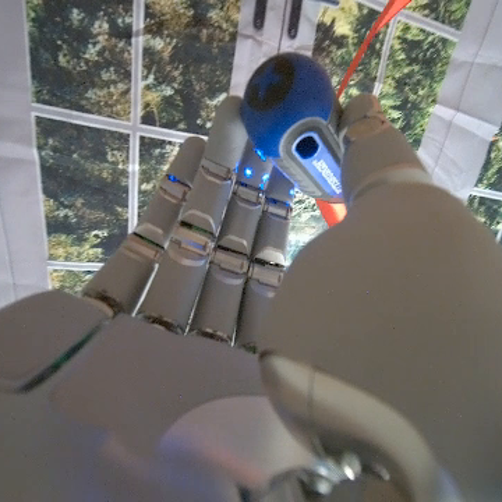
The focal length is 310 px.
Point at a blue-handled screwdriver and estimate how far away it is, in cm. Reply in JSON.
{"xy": [294, 103], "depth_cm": 9.9}
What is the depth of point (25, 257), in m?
0.45
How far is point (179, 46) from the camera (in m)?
0.38
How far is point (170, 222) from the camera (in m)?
0.11
